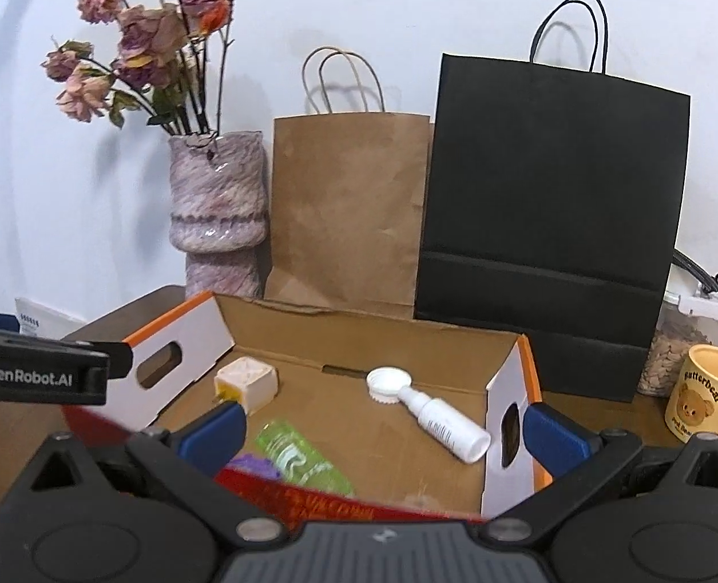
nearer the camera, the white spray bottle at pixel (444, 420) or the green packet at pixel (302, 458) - The green packet
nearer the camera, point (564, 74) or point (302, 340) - Point (564, 74)
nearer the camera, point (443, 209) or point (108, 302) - Point (443, 209)
